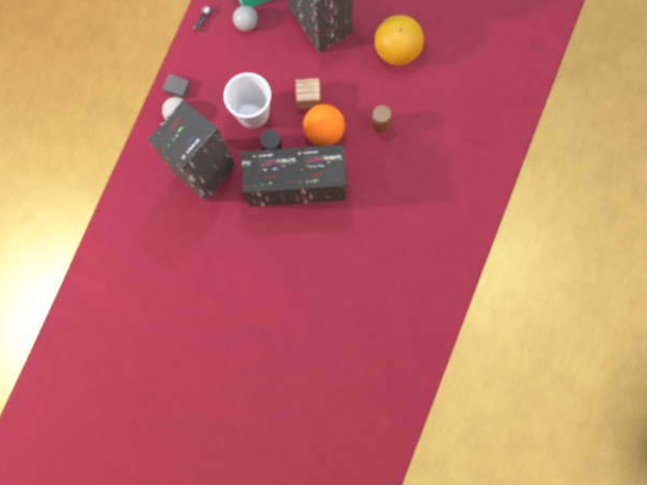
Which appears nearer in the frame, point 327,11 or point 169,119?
point 169,119

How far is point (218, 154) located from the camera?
1.239 m

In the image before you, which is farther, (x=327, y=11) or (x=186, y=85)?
(x=186, y=85)

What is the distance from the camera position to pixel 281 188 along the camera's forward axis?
4.087 ft

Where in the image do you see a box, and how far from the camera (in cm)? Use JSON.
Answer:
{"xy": [322, 7], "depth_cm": 123.8}

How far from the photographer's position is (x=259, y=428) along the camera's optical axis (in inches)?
50.14

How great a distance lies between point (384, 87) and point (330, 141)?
0.139 meters

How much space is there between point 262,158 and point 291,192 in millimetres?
66

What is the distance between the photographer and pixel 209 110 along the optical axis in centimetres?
137.1

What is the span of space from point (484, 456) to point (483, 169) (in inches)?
40.94

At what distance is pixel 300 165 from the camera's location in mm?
1252

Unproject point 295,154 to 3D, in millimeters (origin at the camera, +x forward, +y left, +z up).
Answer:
(1255, 41, 131)

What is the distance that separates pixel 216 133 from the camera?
117.1 cm

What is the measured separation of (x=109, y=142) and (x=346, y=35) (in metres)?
1.126

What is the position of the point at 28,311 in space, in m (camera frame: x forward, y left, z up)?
(2.235, 0.785, -0.183)

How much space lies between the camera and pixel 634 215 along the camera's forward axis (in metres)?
2.237

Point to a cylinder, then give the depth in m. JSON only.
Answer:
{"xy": [380, 119], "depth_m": 1.307}

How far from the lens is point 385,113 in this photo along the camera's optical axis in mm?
1309
